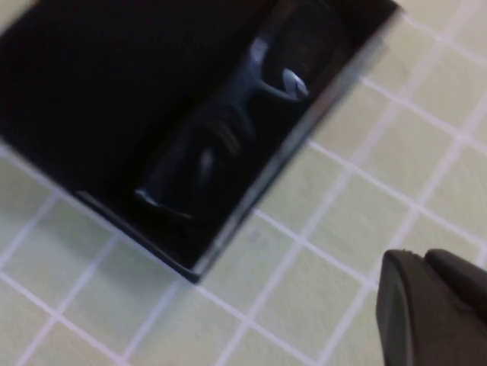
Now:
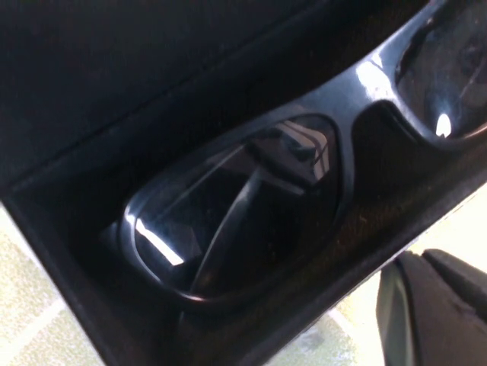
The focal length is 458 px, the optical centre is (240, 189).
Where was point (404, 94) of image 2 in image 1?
[260, 76]
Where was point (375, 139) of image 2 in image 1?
[250, 102]
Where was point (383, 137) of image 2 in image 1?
[254, 100]
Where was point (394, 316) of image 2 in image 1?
on the gripper
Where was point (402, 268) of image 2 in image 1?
on the gripper
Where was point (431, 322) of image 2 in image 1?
on the gripper
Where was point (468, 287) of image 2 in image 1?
on the gripper
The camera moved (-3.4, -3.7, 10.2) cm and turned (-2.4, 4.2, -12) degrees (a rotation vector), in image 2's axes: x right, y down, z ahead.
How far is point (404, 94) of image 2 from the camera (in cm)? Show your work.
Match in image 1: (260, 76)
Lens distortion: small
With the camera's turn undone = (260, 76) rotated by (2.4, -4.2, 12) degrees = (252, 59)
Shift in x = 252 - 404 = -152 px
Pixels from centre = 252 - 240 = 12 px
Depth = (focal length × move right - pixels from centre × move ahead) / shift = (458 × (-3.4) - 12 × 10.2) / (-152) = (-1557.2 - 122.4) / (-152) = -1679.6 / (-152) = 11.0 cm
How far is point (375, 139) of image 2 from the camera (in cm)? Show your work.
Match in image 1: (250, 102)
Lens distortion: small
With the camera's turn undone = (250, 102) rotated by (2.4, -4.2, 12) degrees = (237, 83)
Shift in x = 237 - 375 = -138 px
Pixels from centre = 237 - 240 = -3 px
Depth = (focal length × move right - pixels from centre × move ahead) / shift = (458 × (-3.4) - (-3) × 10.2) / (-138) = (-1557.2 - (-30.6)) / (-138) = -1526.6 / (-138) = 11.1 cm
